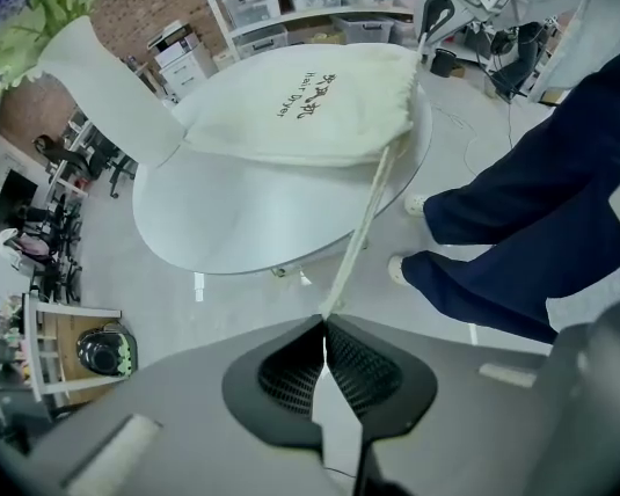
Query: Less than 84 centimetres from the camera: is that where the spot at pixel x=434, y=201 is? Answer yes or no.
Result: yes
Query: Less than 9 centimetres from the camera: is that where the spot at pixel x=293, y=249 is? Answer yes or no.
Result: no
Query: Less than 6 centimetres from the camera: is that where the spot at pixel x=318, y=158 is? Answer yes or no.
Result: no
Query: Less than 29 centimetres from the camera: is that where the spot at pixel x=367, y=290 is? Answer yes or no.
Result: no
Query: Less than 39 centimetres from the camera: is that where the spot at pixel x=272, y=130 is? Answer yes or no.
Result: yes
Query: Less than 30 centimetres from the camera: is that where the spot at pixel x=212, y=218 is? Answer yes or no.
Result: yes
